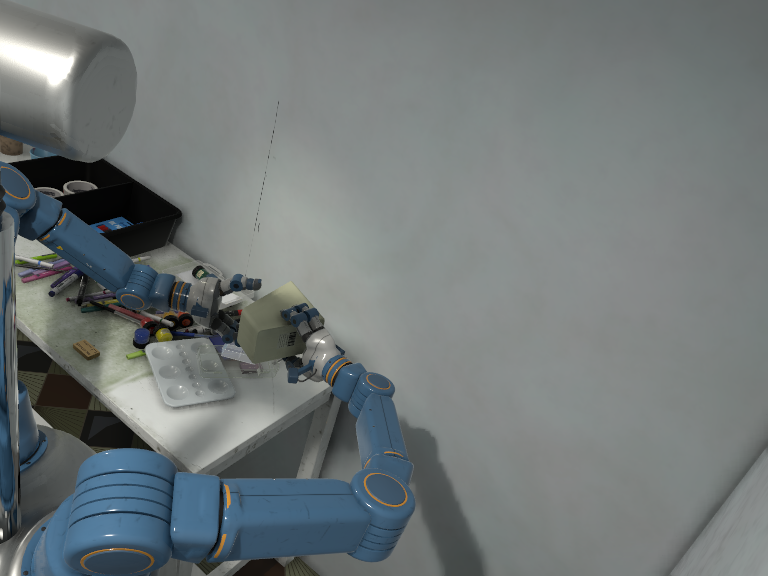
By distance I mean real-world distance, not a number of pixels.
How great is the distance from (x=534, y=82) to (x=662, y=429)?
0.70 metres

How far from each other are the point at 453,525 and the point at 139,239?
112.2 centimetres

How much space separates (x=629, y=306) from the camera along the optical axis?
4.172 feet

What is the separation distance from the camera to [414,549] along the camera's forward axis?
1806 mm

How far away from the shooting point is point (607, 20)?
3.761 feet

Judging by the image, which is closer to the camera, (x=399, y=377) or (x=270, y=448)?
(x=399, y=377)

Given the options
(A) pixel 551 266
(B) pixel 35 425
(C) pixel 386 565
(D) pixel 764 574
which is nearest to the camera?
(D) pixel 764 574

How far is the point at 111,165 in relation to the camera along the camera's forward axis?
6.742ft

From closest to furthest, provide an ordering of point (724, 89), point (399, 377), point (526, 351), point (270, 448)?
1. point (724, 89)
2. point (526, 351)
3. point (399, 377)
4. point (270, 448)

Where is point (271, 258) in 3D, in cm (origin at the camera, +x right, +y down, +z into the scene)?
(-29.5, -7.7, 178.9)

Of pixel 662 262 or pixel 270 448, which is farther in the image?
pixel 270 448

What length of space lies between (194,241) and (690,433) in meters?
1.37

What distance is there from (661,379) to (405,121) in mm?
721

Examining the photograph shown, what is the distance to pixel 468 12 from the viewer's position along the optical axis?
4.204 ft

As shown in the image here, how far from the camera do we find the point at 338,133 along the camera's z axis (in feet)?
5.06

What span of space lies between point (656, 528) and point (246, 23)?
56.18 inches

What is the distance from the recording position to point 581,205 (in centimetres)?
126.7

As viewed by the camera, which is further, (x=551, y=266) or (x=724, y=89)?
(x=551, y=266)

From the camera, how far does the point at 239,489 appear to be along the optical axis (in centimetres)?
82.9

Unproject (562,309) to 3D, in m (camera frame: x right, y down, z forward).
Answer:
(0.354, 0.043, 1.352)

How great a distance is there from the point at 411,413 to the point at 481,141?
68.9 centimetres

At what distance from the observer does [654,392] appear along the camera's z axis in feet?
4.24

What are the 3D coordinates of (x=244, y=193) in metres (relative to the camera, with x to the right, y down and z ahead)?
(-0.363, -0.246, 1.775)
